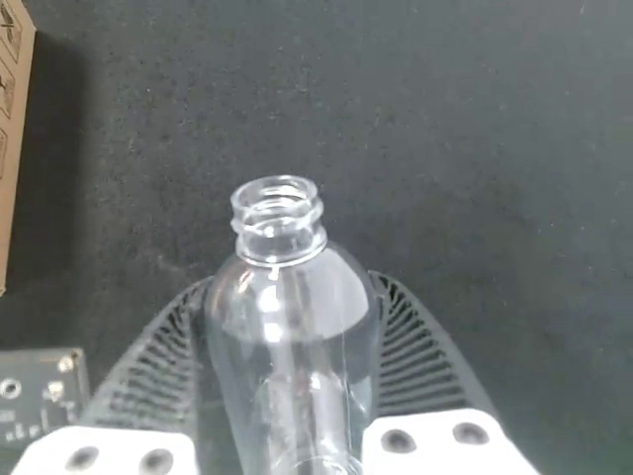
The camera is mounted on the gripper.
The surface at (299, 47) lies at roughly 26.8 cm from the camera.
Judging by eye, the surface at (92, 93) is 24.3 cm from the camera.
The depth of the surface at (358, 15) exceeds that of the surface at (76, 125) by 4.4 cm.
The photo places the surface at (329, 67) at a depth of 26.6 cm.
The distance of the surface at (92, 93) from the surface at (23, 296) is about 11.1 cm.
Looking through the camera, the surface at (23, 296) is about 20.7 cm away.
The estimated depth of the surface at (493, 370) from the camera is 22.2 cm.
